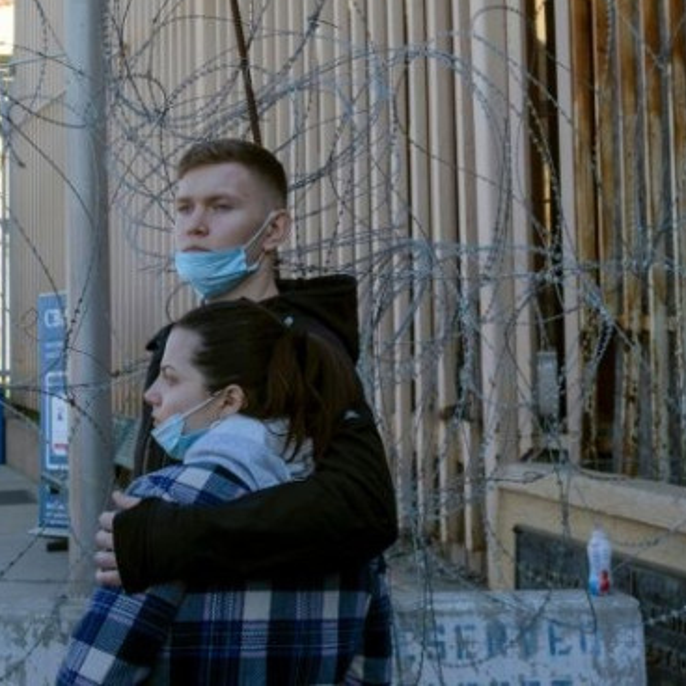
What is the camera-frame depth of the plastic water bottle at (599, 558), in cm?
412.5
